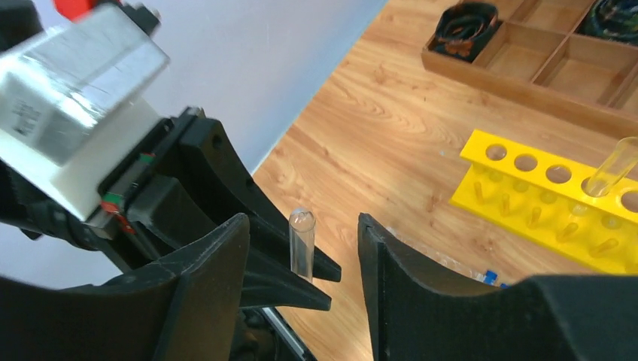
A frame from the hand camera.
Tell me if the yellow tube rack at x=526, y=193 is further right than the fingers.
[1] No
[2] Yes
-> [2] Yes
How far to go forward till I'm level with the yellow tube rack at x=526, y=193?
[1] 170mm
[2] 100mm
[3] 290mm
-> [1] 170mm
